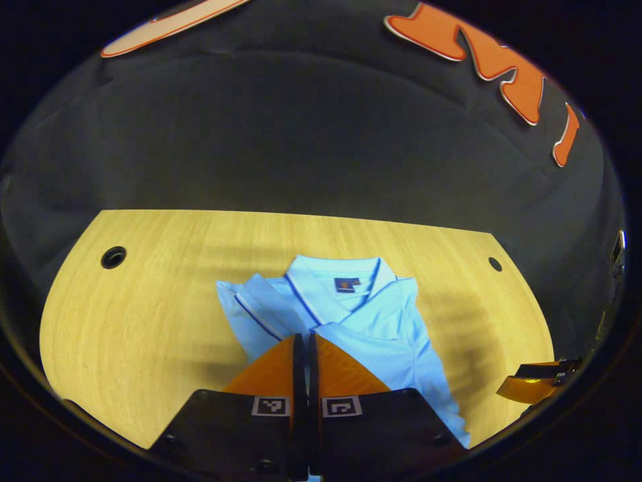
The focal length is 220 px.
(1) Is pixel x=243, y=189 or the light blue shirt at x=373, y=321 the nearer one? Reply in plain English.
Solution: the light blue shirt at x=373, y=321
(2) Does pixel x=279, y=281 lie farther from the camera than pixel x=289, y=177? Answer yes or no.
Solution: no
(3) What depth would a depth sensor at the camera report for pixel x=472, y=149? Reply in plain English.
Solution: It's roughly 27.0cm from the lens.
